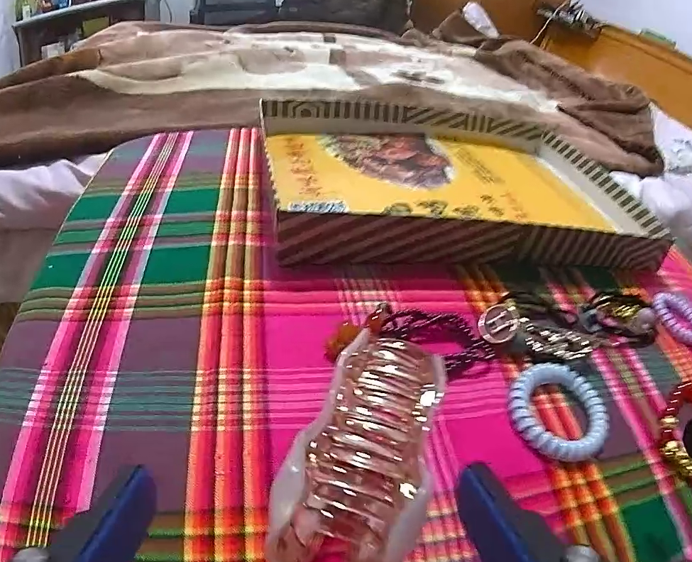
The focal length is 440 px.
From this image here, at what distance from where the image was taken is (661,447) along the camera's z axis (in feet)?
0.556

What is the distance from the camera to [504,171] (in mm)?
404

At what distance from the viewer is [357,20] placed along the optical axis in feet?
6.563

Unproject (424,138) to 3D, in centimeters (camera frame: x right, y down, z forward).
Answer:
(8.5, -15.3, 44.3)

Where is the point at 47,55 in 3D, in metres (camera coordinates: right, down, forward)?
(-1.474, -1.253, 1.651)

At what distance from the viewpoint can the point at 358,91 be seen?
0.733m

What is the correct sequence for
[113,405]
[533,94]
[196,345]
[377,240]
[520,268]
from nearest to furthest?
1. [113,405]
2. [196,345]
3. [377,240]
4. [520,268]
5. [533,94]

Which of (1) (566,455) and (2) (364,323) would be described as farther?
(2) (364,323)

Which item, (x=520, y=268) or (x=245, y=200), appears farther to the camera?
(x=245, y=200)

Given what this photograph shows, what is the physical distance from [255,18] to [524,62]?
151.3 centimetres

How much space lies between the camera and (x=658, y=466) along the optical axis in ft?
0.529

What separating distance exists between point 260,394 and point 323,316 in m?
0.056

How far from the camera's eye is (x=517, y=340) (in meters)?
0.206

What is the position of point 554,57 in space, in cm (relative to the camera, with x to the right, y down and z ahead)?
(81.1, -88.8, 139.3)

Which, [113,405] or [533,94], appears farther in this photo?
[533,94]

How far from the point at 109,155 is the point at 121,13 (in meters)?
2.135

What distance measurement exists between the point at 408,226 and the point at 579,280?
139 mm

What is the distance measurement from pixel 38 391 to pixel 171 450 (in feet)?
0.240

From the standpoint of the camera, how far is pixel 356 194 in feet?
1.031

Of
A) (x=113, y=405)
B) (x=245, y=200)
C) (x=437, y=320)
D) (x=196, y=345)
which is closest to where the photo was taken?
(x=113, y=405)

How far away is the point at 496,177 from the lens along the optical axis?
1.263 feet

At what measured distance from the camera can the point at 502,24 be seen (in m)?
1.759

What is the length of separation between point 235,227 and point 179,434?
14.9 cm
